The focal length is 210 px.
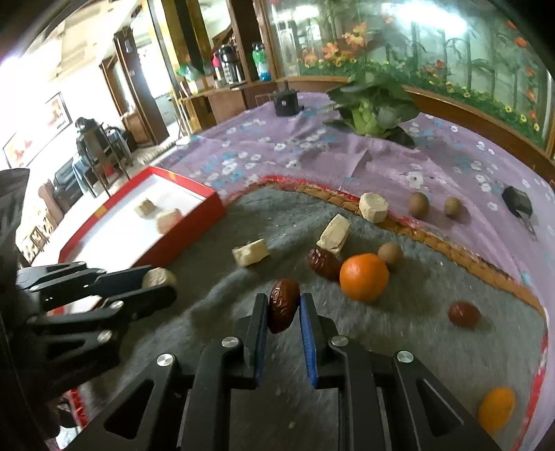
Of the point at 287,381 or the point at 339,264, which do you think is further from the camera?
the point at 339,264

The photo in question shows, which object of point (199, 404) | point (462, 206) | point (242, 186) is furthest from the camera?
point (242, 186)

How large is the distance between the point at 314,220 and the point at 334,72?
1.279 meters

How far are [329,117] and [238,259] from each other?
0.395 m

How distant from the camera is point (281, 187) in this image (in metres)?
0.235

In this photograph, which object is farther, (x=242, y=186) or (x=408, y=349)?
(x=242, y=186)

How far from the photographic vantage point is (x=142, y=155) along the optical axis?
2.767m

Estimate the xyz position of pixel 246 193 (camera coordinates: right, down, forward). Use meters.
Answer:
(-0.039, -0.062, 0.244)

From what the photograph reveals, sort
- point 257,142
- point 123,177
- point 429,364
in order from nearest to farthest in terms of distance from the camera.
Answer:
1. point 429,364
2. point 257,142
3. point 123,177

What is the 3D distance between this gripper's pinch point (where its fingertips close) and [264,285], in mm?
41

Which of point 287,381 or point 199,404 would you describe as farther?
point 287,381

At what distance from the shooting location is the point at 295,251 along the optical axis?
0.181 meters

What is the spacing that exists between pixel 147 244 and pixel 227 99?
1.551 meters

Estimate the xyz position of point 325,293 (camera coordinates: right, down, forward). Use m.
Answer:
(0.034, 0.035, 0.155)

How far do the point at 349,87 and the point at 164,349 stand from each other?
40.0 centimetres

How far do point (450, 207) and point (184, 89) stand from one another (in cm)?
216.9

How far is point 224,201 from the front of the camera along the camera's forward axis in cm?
24.5

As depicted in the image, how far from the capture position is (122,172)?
2573 mm

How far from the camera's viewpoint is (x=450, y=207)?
0.173 m

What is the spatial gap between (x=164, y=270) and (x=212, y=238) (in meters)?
0.071

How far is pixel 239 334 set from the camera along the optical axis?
0.083 m

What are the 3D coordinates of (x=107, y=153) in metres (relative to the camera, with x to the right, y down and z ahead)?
(-2.373, -1.289, 2.022)

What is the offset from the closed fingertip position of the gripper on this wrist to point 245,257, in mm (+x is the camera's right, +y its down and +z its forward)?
(-28, -28, 36)

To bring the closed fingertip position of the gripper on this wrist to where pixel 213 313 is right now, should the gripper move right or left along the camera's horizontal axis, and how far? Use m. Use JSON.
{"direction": "left", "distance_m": 0.053}

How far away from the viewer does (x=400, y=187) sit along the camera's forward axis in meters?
0.214

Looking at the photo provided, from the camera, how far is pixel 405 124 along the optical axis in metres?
0.348

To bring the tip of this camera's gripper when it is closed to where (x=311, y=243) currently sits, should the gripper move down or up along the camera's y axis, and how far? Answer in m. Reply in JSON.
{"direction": "up", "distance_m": 0.039}
